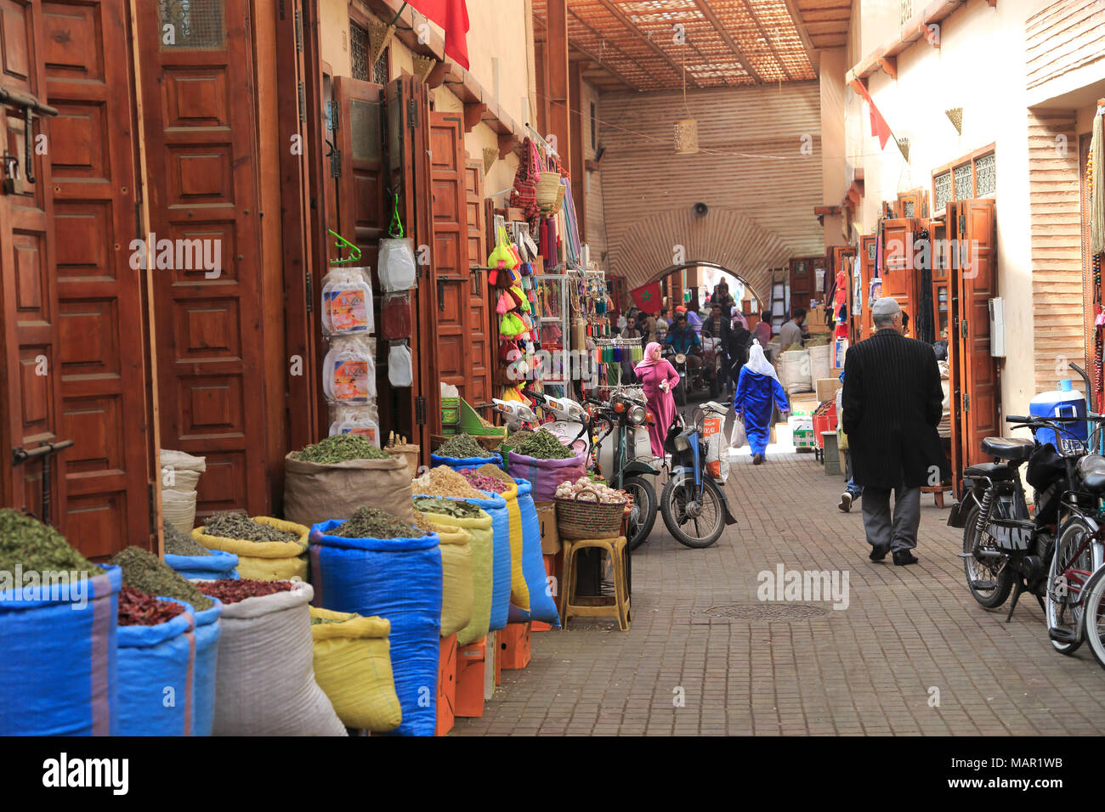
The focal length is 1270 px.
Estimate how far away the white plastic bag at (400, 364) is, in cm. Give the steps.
Edge pixels: (403, 341), (405, 386)
Physical span ≈ 28.3 cm
Span in pixels = √((405 - 403)² + (386 - 341)²) = 45 px
Distance from the camera = focal length · physical span / span in pixels = 1270 · 28.3 / 45 = 798.7 cm
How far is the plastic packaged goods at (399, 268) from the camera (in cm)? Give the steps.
Edge pixels: (397, 238), (397, 291)
Physical span ≈ 33.3 cm
Span in pixels = 291 - 238 = 53 px
Distance from the camera = focal length · physical span / span in pixels = 1270 · 33.3 / 53 = 797.9 cm
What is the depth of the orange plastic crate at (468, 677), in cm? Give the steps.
Edge pixels: (471, 643), (469, 717)
Physical span ≈ 33.3 cm
Span in pixels = √((471 - 469)² + (717 - 643)²) = 74 px
Distance from the camera = focal length · physical span / span in pixels = 1270 · 33.3 / 74 = 571.5 cm
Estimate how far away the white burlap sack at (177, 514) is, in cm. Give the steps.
Edge pixels: (179, 490), (179, 531)
Physical span ≈ 18.2 cm
Span in pixels = 531 - 490 = 41 px
Distance from the camera = focal length · physical span / span in pixels = 1270 · 18.2 / 41 = 563.8 cm
